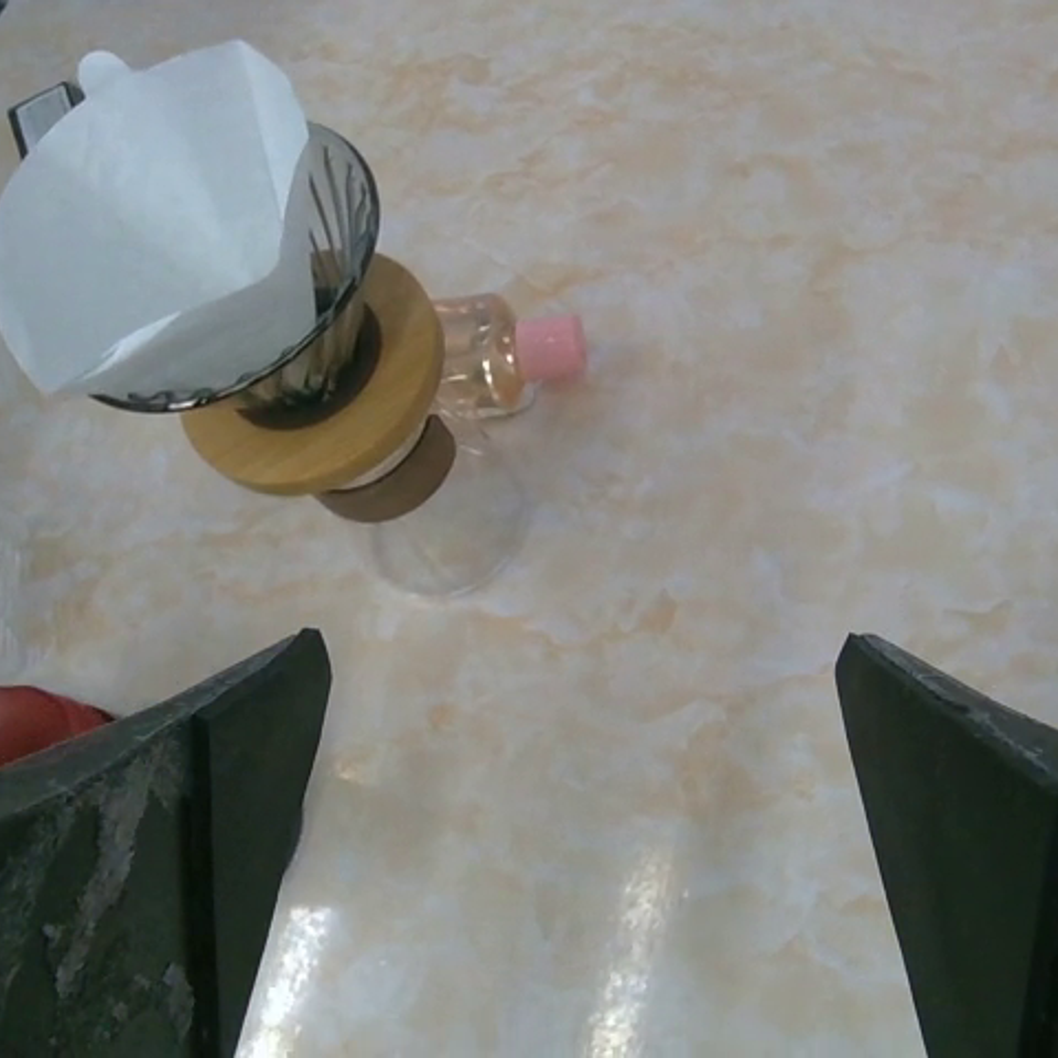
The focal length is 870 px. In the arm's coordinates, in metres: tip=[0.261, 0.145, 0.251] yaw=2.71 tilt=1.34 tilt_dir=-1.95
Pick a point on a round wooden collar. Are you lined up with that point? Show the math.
Round wooden collar: pixel (318, 457)
Going straight down, the gripper lands at: (712, 837)
Offset right in the image ≈ -0.113 m
Offset up in the image ≈ 0.105 m
Image right, in the arm's axes = (cos(yaw), sin(yaw)) = (cos(2.71), sin(2.71)) = (-0.908, 0.418)
Image up, in the arm's axes = (-sin(yaw), cos(yaw)) = (-0.418, -0.908)
Move = offset right × image right + offset up × image up = -0.113 × (-0.908, 0.418) + 0.105 × (-0.418, -0.908) = (0.059, -0.143) m
Target = tip + move = (0.261, 0.145) + (0.059, -0.143) = (0.320, 0.002) m
Distance to move = √(0.059² + (-0.143)²) = 0.155 m
Lined up (within 0.02 m)? 0.155 ≥ 0.02, so no
